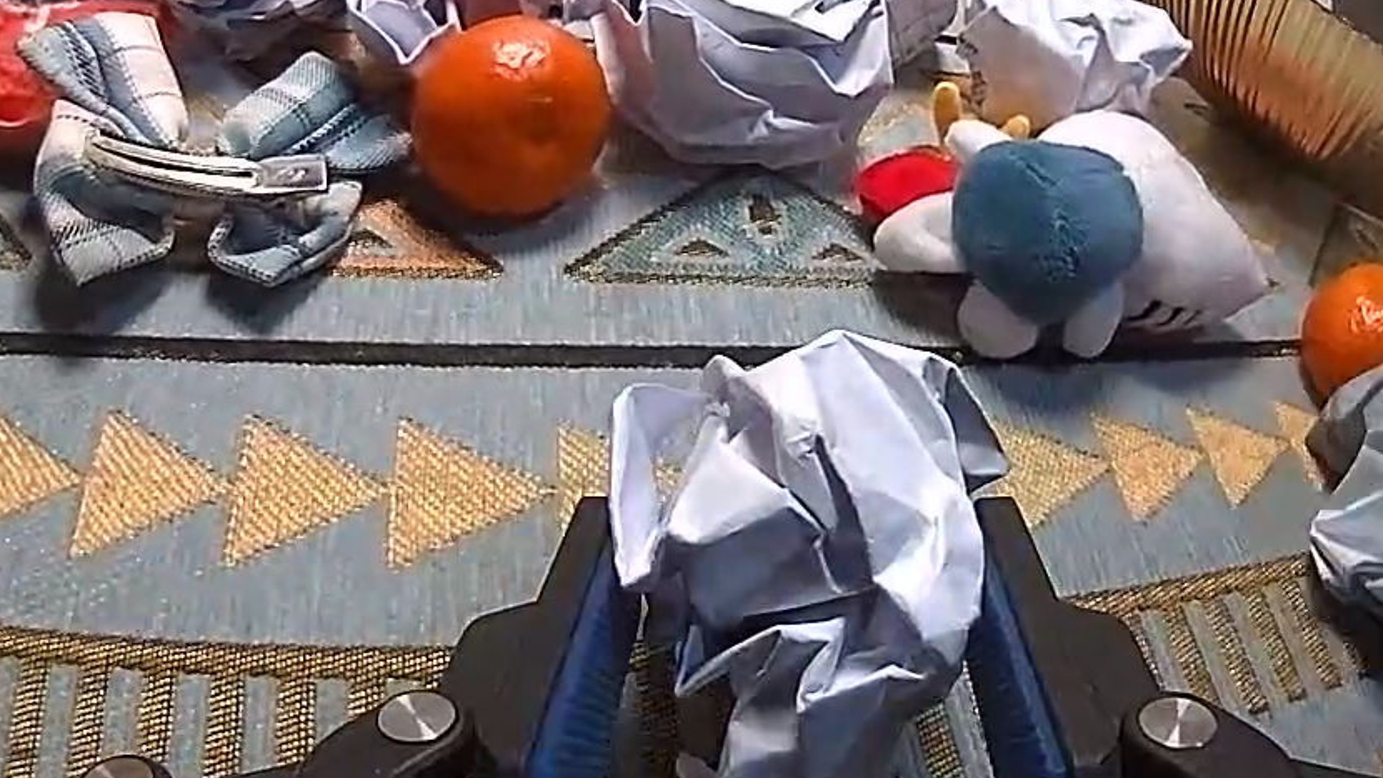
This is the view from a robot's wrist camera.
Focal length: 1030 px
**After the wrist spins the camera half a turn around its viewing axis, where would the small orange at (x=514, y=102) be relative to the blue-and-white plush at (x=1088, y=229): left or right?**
right

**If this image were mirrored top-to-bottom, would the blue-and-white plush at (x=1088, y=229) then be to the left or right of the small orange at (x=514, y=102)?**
right

